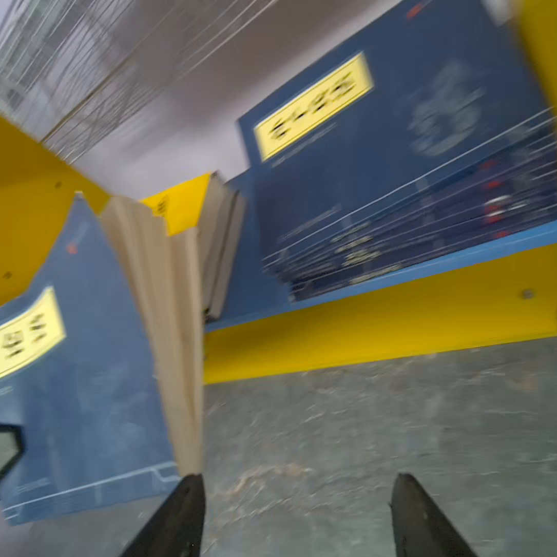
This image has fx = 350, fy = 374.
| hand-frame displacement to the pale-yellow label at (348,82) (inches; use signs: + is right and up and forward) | (1.3, 4.2, 8.2) |
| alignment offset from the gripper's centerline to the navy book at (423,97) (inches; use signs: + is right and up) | (2.9, 3.8) |
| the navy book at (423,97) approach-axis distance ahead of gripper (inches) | 6.8 |
